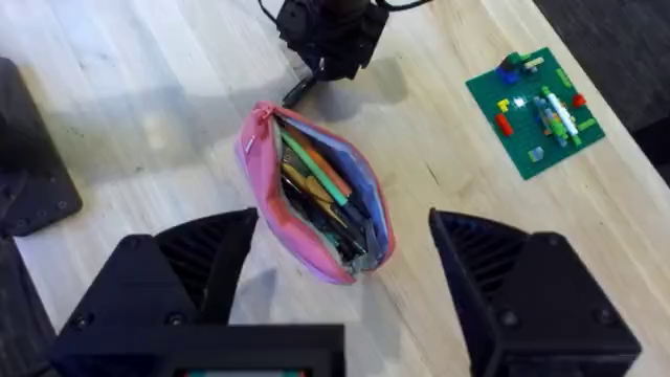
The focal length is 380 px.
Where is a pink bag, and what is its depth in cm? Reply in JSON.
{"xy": [259, 148], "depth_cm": 40.2}
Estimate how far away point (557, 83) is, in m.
0.571
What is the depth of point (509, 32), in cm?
58.6
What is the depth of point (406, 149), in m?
0.505
